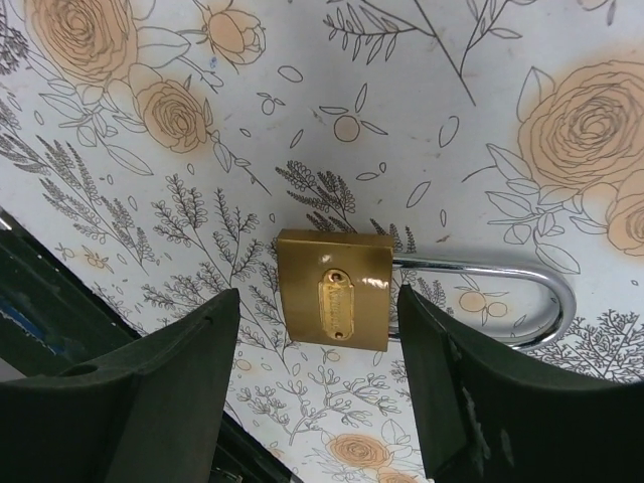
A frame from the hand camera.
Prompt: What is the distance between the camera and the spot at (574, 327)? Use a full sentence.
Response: The spot at (574, 327) appears at a camera distance of 0.162 m.

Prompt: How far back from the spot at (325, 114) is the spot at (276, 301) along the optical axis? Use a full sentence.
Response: Measured from the camera, the spot at (276, 301) sits behind the spot at (325, 114) by 0.055 m.

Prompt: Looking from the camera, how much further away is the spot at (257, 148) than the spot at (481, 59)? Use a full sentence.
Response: From the viewpoint, the spot at (257, 148) is farther than the spot at (481, 59) by approximately 0.031 m.

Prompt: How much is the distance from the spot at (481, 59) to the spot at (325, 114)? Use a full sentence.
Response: A straight line from the spot at (481, 59) to the spot at (325, 114) would be 0.050 m long.

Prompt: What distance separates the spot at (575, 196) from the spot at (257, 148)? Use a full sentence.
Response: A string stretched from the spot at (575, 196) to the spot at (257, 148) would measure 0.112 m.

